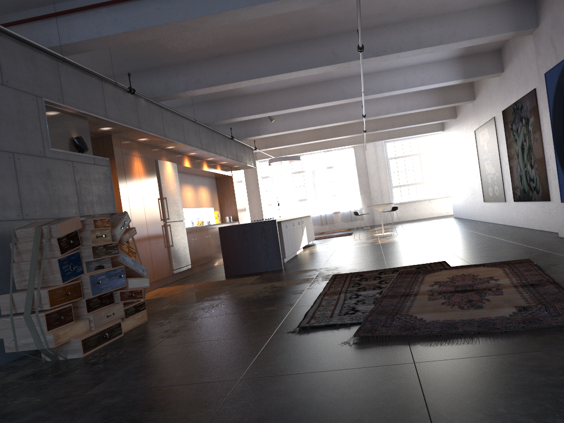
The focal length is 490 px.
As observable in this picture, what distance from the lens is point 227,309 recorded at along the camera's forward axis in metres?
5.76

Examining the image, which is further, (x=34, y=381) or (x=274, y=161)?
(x=274, y=161)

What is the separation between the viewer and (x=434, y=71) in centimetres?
1098

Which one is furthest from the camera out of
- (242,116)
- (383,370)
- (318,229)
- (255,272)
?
(318,229)

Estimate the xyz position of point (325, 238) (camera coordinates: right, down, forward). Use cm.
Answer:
(81, 57, 1747)

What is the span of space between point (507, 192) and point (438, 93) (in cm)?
372

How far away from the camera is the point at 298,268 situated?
29.6ft

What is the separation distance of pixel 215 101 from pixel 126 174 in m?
4.04

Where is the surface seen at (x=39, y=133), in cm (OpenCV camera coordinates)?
(-294, -99, 545)

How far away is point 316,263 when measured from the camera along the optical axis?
943 cm

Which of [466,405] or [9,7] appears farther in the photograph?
[9,7]

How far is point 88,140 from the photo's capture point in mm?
6603

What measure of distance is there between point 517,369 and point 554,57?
6480 mm

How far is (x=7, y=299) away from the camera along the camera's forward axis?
426 centimetres

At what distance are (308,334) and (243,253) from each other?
5.46m

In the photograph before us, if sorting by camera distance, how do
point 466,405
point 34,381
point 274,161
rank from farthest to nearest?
1. point 274,161
2. point 34,381
3. point 466,405

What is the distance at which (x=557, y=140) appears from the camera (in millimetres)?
7784

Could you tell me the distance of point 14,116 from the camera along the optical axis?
16.7 feet

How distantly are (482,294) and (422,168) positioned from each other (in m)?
18.7

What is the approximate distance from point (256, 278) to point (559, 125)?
5454 mm

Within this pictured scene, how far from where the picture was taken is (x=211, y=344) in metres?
4.15

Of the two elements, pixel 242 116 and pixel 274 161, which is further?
pixel 274 161

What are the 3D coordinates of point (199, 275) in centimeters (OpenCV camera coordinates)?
(-219, 113, 1032)
